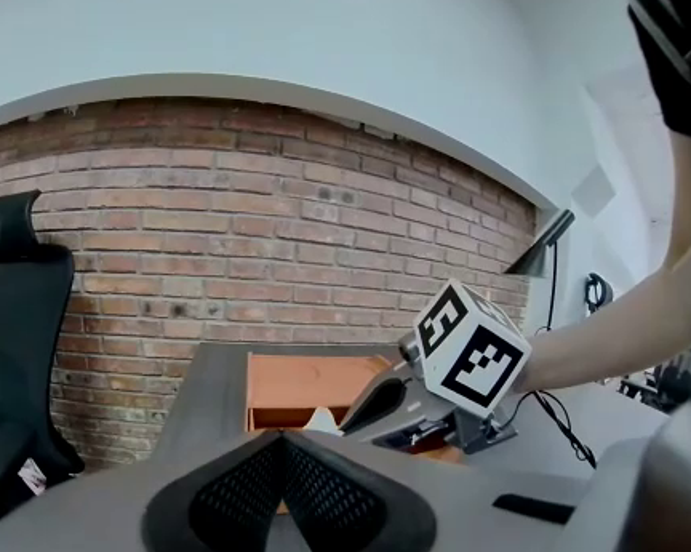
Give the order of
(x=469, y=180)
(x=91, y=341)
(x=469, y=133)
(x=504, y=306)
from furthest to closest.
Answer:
(x=504, y=306), (x=469, y=180), (x=469, y=133), (x=91, y=341)

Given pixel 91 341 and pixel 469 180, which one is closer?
pixel 91 341

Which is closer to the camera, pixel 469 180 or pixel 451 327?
pixel 451 327

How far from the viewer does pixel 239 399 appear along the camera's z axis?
13.69 inches

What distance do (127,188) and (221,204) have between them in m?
0.27

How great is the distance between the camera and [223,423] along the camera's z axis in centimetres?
27.5

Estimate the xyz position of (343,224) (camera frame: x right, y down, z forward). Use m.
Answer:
(-0.005, -0.155, 0.736)

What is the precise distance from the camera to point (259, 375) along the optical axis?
0.30 metres

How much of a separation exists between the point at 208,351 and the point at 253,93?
2.254ft

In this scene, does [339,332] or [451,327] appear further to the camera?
[339,332]

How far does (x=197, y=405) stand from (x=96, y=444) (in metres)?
0.68

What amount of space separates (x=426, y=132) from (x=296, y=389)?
0.80 m

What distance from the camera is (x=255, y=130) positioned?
24.24 inches

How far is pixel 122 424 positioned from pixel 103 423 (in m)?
0.07

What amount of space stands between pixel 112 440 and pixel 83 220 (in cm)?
71.9

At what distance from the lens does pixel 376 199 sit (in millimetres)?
782

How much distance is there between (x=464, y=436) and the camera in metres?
0.18

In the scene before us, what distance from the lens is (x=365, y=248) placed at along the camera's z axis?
2.532ft

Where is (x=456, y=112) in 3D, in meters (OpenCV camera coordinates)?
(0.384, -0.541, 0.740)

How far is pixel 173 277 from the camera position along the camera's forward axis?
1.768 feet

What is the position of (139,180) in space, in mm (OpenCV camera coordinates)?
(-530, -284, 490)

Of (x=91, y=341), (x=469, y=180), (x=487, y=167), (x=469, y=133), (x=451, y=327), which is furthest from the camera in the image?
(x=469, y=180)

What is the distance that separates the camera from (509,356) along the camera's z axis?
0.535ft
